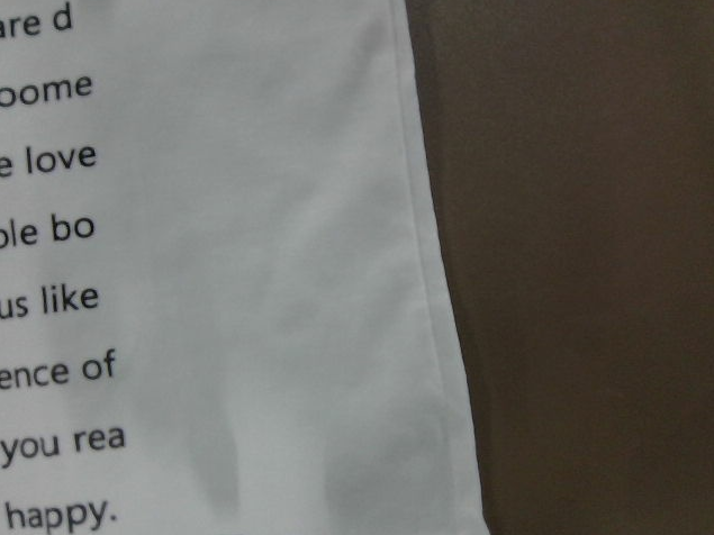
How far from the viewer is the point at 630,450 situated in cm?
15.7

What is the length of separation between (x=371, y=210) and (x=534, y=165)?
2.04 inches

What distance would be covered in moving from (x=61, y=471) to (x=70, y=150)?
103 mm

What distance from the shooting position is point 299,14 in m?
0.162

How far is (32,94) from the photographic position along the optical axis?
0.167m

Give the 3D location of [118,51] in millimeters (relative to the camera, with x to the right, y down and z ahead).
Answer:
(-76, -69, 166)

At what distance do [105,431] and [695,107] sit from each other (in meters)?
0.208

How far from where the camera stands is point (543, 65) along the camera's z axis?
0.159 m

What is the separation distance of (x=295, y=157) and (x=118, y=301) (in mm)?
72

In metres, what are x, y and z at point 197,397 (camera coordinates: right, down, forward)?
(-0.050, 0.041, 0.163)

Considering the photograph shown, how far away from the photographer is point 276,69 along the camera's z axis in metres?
0.162

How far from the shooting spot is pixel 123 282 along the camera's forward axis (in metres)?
0.165

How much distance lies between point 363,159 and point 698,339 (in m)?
0.115

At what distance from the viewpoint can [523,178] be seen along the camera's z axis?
0.523 feet

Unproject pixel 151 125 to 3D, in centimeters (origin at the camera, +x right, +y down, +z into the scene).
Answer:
(-6.5, -4.5, 16.5)

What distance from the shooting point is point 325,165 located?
0.161m

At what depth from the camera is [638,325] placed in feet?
0.516

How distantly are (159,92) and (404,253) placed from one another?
0.304ft
